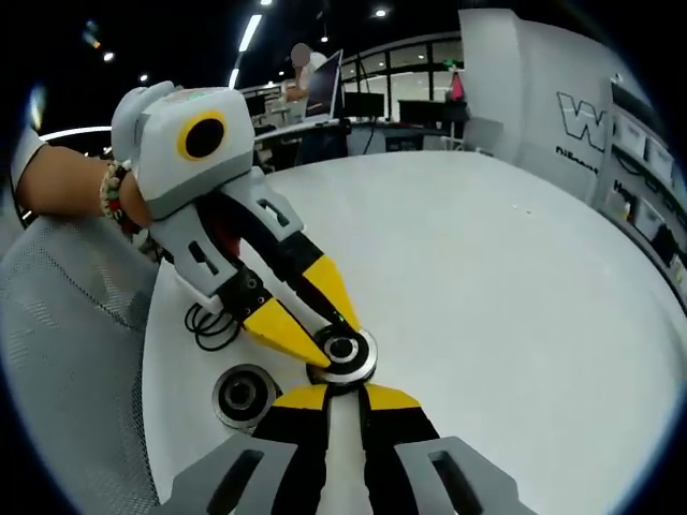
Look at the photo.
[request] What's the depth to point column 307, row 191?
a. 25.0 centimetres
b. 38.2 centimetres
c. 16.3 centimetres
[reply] b
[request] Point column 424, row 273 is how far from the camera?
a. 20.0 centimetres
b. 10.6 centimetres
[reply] a
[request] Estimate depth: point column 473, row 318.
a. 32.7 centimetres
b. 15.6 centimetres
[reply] b
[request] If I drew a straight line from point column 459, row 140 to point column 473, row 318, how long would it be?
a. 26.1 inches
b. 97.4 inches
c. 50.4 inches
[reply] b
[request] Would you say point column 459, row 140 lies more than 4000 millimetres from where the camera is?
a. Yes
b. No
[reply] b
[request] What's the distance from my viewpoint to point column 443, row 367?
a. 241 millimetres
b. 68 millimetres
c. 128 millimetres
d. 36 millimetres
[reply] c
